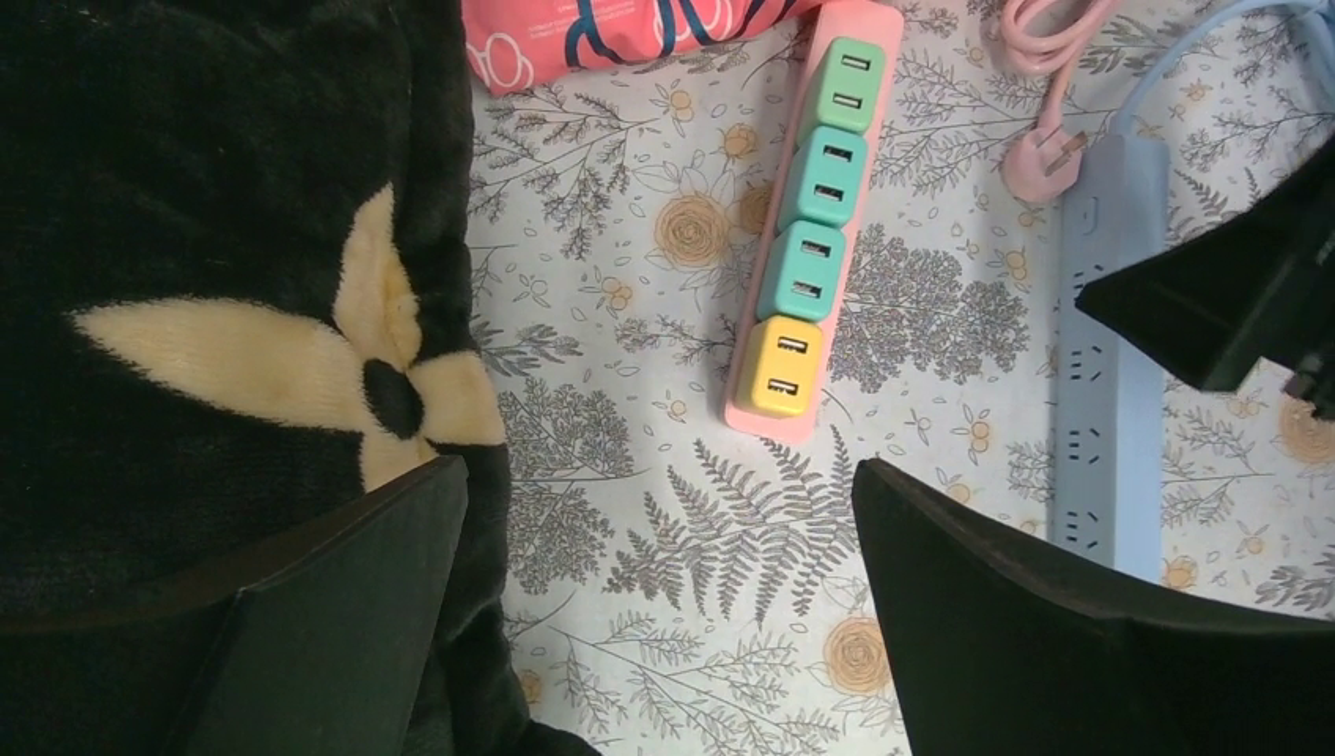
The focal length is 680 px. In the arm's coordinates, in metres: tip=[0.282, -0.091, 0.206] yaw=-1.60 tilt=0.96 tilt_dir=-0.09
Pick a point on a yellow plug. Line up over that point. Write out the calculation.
Yellow plug: at (786, 350)
Spot straight below the gripper: (632, 455)
Offset right in the picture: about 0.062 m
Offset up in the picture: about 0.045 m
Picture right, in the arm's axes = (cos(yaw), sin(yaw)) = (cos(-1.60), sin(-1.60)) = (-0.029, -1.000)
Picture up, in the arm's axes = (-sin(yaw), cos(yaw)) = (1.000, -0.029)
Move = offset right * picture right + offset up * picture up = 0.062 * (-0.029, -1.000) + 0.045 * (1.000, -0.029) = (0.043, -0.063) m
Target = tip + move = (0.282, -0.091) + (0.043, -0.063) = (0.325, -0.154) m
Length of the move = sqrt(0.043^2 + (-0.063)^2) = 0.076 m
Already lined up (within 0.02 m)? 0.076 >= 0.02, so no
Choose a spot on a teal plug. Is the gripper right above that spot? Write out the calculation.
Teal plug: at (803, 263)
Spot straight below the gripper: (632, 455)
Offset right in the picture: about 0.070 m
Offset up in the picture: about 0.081 m
Picture right, in the arm's axes = (cos(yaw), sin(yaw)) = (cos(-1.60), sin(-1.60)) = (-0.029, -1.000)
Picture up, in the arm's axes = (-sin(yaw), cos(yaw)) = (1.000, -0.029)
Move = offset right * picture right + offset up * picture up = 0.070 * (-0.029, -1.000) + 0.081 * (1.000, -0.029) = (0.079, -0.072) m
Target = tip + move = (0.282, -0.091) + (0.079, -0.072) = (0.361, -0.163) m
Length of the move = sqrt(0.079^2 + (-0.072)^2) = 0.107 m
Lined up (within 0.02 m)? 0.107 >= 0.02, so no
